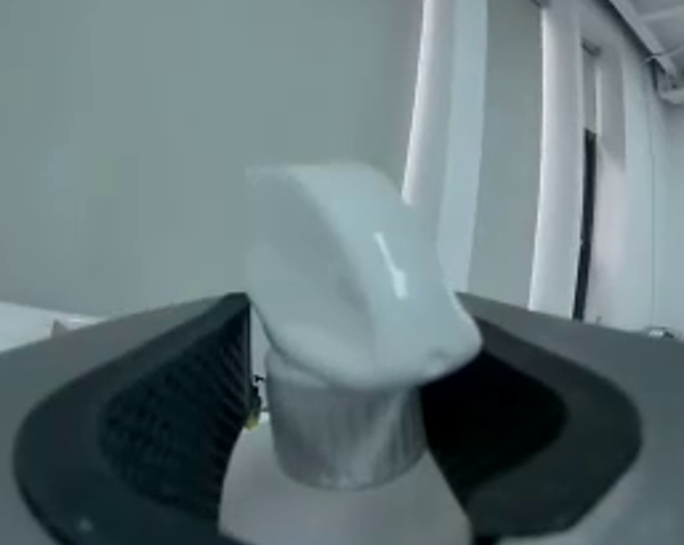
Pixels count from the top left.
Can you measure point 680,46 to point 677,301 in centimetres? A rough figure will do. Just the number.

219

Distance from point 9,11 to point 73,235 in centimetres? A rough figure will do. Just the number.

60

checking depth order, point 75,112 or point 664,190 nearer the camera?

point 75,112

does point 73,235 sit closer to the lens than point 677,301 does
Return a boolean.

True

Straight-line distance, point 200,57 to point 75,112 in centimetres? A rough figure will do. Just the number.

38

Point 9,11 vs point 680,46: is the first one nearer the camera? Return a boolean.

True

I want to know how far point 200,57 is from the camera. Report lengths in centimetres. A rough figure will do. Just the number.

98

